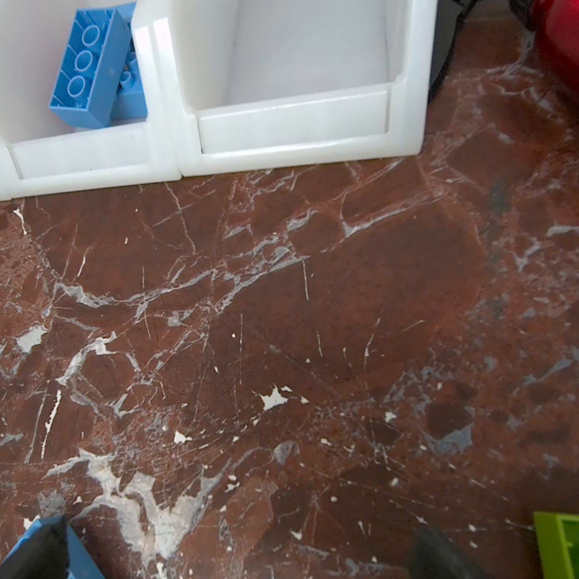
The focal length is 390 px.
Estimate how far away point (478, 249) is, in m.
0.181
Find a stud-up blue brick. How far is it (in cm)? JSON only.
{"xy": [92, 66], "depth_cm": 23.9}
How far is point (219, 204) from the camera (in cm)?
23.3
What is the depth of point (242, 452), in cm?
18.2
